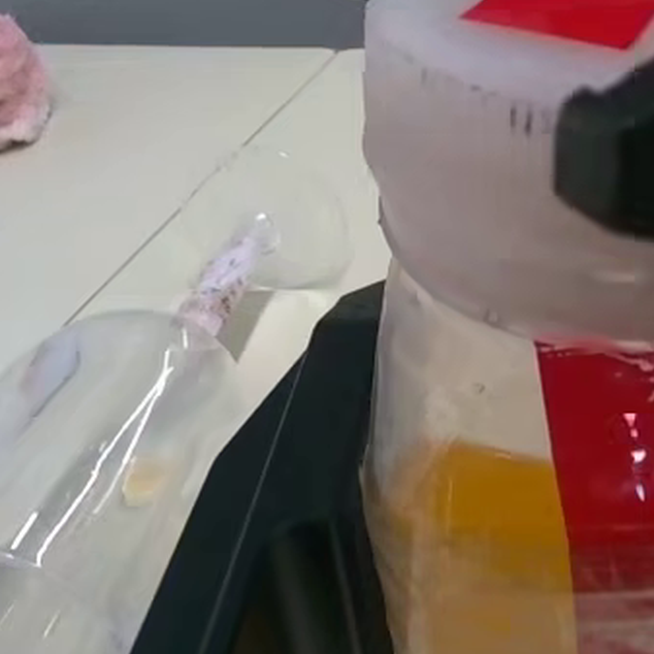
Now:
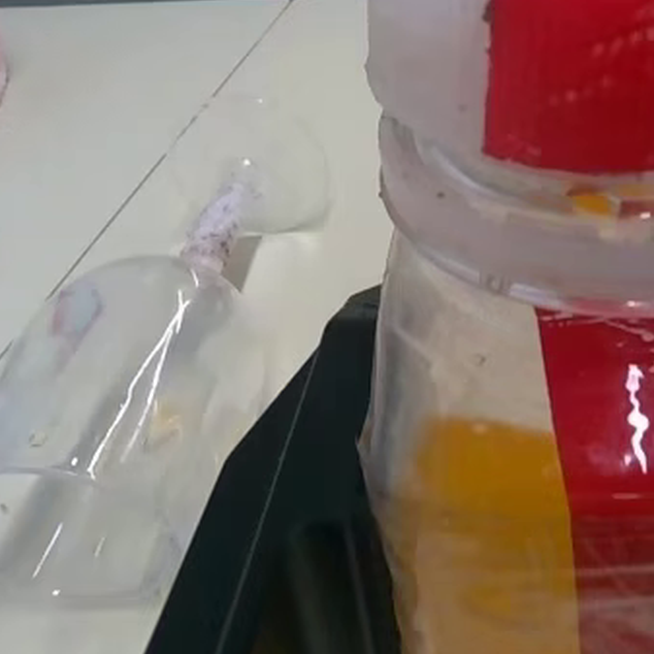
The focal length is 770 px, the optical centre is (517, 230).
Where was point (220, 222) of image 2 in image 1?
[224, 277]
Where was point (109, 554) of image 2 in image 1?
[56, 642]
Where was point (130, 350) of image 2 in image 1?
[104, 416]
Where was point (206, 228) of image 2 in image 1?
[209, 282]
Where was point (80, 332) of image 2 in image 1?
[52, 393]
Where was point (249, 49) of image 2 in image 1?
[288, 98]
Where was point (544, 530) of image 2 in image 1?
moved
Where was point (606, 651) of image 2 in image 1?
moved
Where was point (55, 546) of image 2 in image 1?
out of view
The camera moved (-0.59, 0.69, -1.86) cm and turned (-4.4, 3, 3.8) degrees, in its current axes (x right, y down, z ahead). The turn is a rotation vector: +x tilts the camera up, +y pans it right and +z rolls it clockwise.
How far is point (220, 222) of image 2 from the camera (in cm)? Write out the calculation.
Match in image 1: (224, 277)
Lens distortion: small
Corrected for the turn = (224, 277) rotated by (4.4, -3, -3.8) degrees = (180, 239)
Disparity in x = 180 - 220 = -40 px
Pixels from centre = 180 - 517 = -337 px
Depth = (focal length · move right - pixels from centre · move ahead) / disparity = (770 · (-0.59) - (-337) · (-1.86)) / (-40) = (-454.3 - 626.82) / (-40) = -1081.12 / (-40) = 27.0 cm
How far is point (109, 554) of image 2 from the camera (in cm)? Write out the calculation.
Match in image 1: (56, 642)
Lens distortion: too large to triangulate
Depth ≈ 20.6 cm
